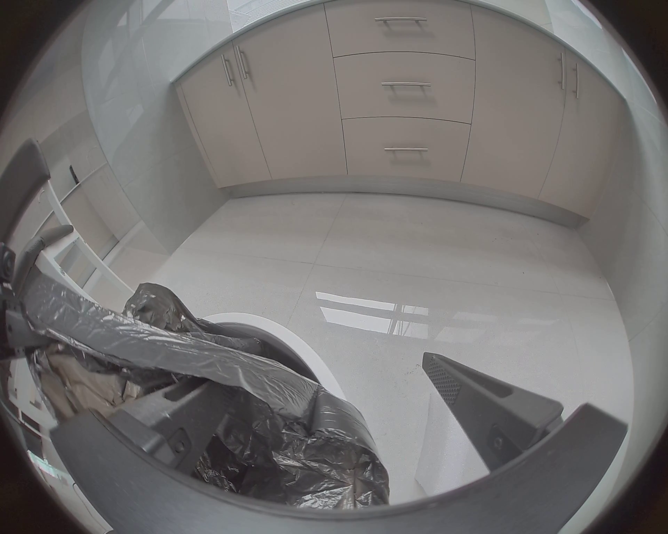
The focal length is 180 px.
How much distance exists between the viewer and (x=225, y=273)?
56.4 cm

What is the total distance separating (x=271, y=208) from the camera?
2.681ft

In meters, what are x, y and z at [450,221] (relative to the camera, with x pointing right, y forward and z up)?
(0.428, 0.583, 0.166)

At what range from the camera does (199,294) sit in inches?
20.26

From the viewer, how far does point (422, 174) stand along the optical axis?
0.598m

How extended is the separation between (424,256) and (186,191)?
1.108 meters

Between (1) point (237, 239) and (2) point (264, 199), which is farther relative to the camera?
(2) point (264, 199)

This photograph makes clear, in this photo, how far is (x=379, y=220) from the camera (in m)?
0.639

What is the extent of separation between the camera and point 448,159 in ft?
1.699

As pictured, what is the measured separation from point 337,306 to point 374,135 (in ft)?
1.922

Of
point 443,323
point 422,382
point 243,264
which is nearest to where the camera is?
point 422,382

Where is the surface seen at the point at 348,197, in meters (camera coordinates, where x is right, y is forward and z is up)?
(0.063, 0.783, 0.314)

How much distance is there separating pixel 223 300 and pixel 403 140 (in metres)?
0.792

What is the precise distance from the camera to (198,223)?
0.828 metres

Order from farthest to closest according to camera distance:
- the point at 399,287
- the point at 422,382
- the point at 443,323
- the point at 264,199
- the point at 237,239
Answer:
the point at 264,199 > the point at 237,239 > the point at 399,287 > the point at 443,323 > the point at 422,382

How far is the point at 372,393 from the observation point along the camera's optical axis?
0.960 ft

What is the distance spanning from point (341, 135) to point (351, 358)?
0.708 m

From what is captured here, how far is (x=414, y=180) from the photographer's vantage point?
25.91 inches

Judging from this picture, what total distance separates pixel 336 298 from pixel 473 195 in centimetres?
71.6

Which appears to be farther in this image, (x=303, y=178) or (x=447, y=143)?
(x=303, y=178)

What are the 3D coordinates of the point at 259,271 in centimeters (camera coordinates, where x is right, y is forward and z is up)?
(-23.6, 54.6, -1.4)

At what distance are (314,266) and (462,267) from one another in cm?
43.1

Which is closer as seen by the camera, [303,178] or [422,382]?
[422,382]
